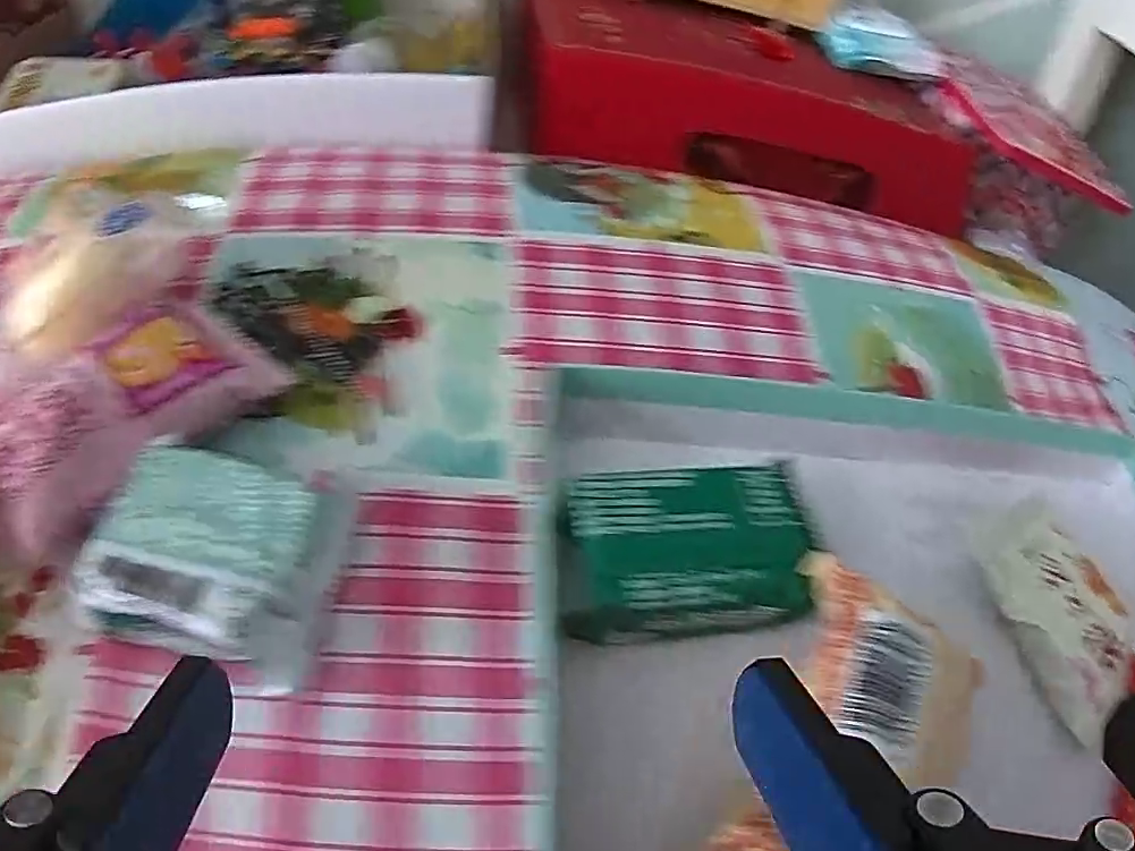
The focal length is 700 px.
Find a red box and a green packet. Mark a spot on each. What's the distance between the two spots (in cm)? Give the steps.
Red box: at (648, 84), depth ≈ 36.8 cm
Green packet: at (666, 555), depth ≈ 17.5 cm
Offset in the image plane ≈ 26.7 cm
Depth offset = 36.8 - 17.5 = 19.3 cm
Distance = √(offset in the image plane² + depth offset²) = √(26.7² + 19.3²) = 32.9 cm
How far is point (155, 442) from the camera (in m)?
0.19
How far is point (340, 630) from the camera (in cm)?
18.8
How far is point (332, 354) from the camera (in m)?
0.25
